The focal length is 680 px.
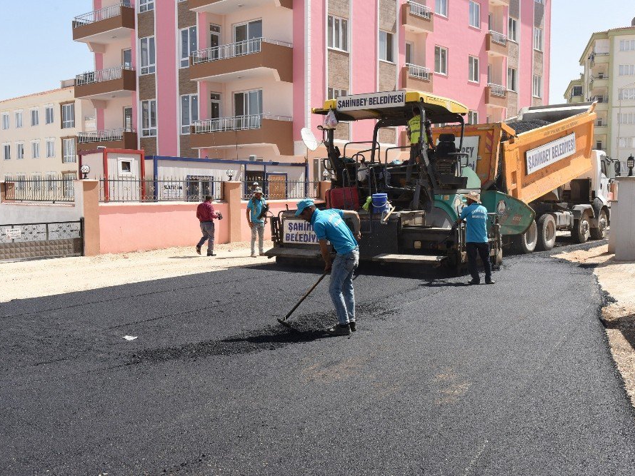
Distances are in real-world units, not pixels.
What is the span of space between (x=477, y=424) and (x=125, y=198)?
46.4 feet

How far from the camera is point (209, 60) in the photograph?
2797 centimetres

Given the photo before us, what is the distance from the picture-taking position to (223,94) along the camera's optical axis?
29228mm

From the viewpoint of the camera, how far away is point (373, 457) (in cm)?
432

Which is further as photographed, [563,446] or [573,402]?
[573,402]

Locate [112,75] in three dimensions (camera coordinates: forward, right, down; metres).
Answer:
(33.70, -10.14, -8.06)

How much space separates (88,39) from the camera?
34.2 m

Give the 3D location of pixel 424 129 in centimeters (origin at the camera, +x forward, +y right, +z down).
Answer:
(1181, 184, -187)

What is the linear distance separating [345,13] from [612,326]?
22.0 metres

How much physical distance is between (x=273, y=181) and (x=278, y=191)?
15.9 inches

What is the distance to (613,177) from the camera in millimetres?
20083

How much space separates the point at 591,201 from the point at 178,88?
18.5 meters

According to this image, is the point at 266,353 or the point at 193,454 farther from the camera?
the point at 266,353

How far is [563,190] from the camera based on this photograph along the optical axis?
1858cm

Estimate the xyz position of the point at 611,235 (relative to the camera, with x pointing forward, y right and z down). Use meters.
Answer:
(14.77, 6.29, -0.06)

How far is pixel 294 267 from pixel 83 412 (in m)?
8.10

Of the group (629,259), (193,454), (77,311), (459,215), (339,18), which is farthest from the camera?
(339,18)

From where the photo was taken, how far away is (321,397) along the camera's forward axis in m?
5.47

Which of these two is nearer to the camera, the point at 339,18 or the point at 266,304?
the point at 266,304

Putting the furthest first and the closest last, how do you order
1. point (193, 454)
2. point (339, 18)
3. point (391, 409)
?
point (339, 18) → point (391, 409) → point (193, 454)

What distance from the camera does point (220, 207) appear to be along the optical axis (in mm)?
19671

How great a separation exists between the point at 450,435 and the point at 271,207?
664 inches

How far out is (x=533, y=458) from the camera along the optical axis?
4.35 meters
